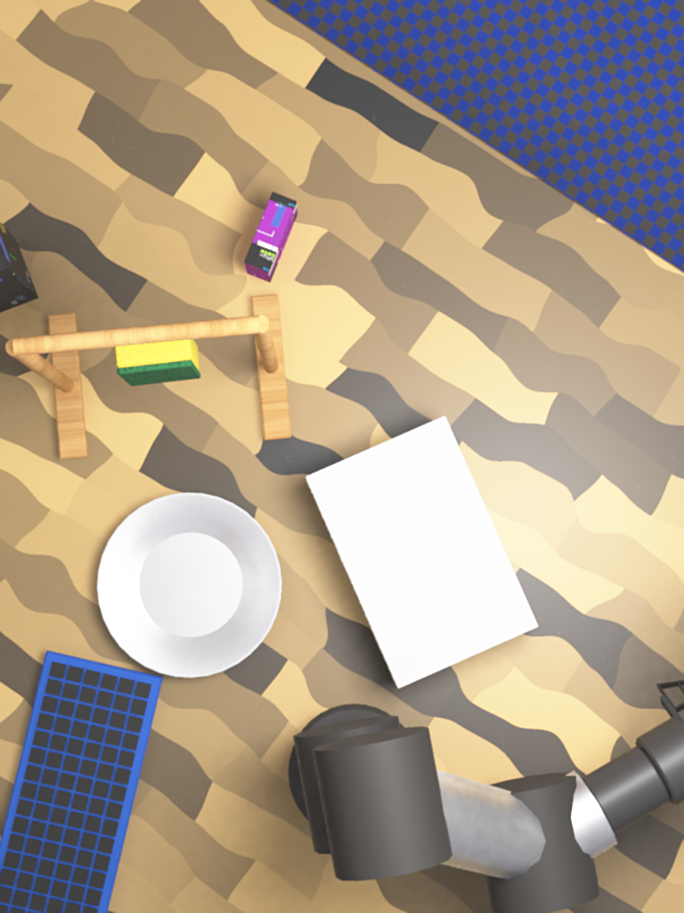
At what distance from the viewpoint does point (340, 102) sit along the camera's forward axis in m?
1.997

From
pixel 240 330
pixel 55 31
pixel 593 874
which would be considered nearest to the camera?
pixel 240 330

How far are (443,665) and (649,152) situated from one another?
3.752 ft

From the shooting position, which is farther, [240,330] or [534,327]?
[534,327]

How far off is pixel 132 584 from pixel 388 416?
13.28 inches

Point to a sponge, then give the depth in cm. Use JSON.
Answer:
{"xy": [158, 362], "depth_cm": 164.0}

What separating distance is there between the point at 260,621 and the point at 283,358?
11.42 inches

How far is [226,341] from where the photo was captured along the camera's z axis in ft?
6.488

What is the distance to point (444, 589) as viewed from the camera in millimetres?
1875

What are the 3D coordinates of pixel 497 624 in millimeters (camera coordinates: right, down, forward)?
(164, 177, 1873)

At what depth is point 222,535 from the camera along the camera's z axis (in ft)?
6.418

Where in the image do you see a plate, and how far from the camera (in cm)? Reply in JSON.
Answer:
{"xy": [189, 585], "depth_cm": 195.5}

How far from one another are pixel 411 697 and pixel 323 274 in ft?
1.569

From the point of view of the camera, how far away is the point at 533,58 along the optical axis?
2.721m

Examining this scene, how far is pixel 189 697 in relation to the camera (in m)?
1.951

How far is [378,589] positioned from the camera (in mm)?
1875

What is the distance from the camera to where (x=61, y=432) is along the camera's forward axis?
1.957 metres

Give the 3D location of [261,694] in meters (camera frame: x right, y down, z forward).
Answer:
(-0.088, 0.260, 1.952)

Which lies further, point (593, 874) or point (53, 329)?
point (53, 329)
